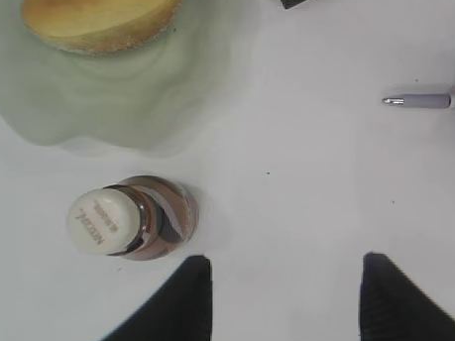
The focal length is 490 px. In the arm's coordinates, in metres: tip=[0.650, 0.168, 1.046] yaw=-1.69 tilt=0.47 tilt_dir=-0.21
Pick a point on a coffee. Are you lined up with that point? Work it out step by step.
Coffee: at (130, 220)
Going straight down, the gripper lands at: (265, 234)
Error right in the image ≈ -0.070 m
Error up in the image ≈ 0.014 m
Image right, in the arm's axes = (cos(yaw), sin(yaw)) = (cos(-1.69), sin(-1.69)) = (-0.119, -0.993)
Image up, in the arm's axes = (-sin(yaw), cos(yaw)) = (0.993, -0.119)
Move = error right × image right + error up × image up = -0.070 × (-0.119, -0.993) + 0.014 × (0.993, -0.119) = (0.022, 0.068) m
Goal = tip + move = (0.650, 0.168) + (0.022, 0.068) = (0.672, 0.236) m
Length of the move = √(0.022² + 0.068²) = 0.071 m
Lined up (within 0.02 m)? 0.071 ≥ 0.02, so no
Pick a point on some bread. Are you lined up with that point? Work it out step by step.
Bread: at (104, 1)
Going straight down, the gripper lands at: (265, 234)
Error right in the image ≈ -0.115 m
Error up in the image ≈ 0.165 m
Image right, in the arm's axes = (cos(yaw), sin(yaw)) = (cos(-1.69), sin(-1.69)) = (-0.119, -0.993)
Image up, in the arm's axes = (-sin(yaw), cos(yaw)) = (0.993, -0.119)
Move = error right × image right + error up × image up = -0.115 × (-0.119, -0.993) + 0.165 × (0.993, -0.119) = (0.178, 0.095) m
Goal = tip + move = (0.650, 0.168) + (0.178, 0.095) = (0.828, 0.263) m
Length of the move = √(0.178² + 0.095²) = 0.202 m
Lined up (within 0.02 m)? 0.202 ≥ 0.02, so no
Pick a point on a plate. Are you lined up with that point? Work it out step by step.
Plate: at (110, 88)
Going straight down, the gripper lands at: (265, 234)
Error right in the image ≈ -0.128 m
Error up in the image ≈ 0.119 m
Image right, in the arm's axes = (cos(yaw), sin(yaw)) = (cos(-1.69), sin(-1.69)) = (-0.119, -0.993)
Image up, in the arm's axes = (-sin(yaw), cos(yaw)) = (0.993, -0.119)
Move = error right × image right + error up × image up = -0.128 × (-0.119, -0.993) + 0.119 × (0.993, -0.119) = (0.133, 0.113) m
Goal = tip + move = (0.650, 0.168) + (0.133, 0.113) = (0.783, 0.281) m
Length of the move = √(0.133² + 0.113²) = 0.175 m
Lined up (within 0.02 m)? 0.175 ≥ 0.02, so no
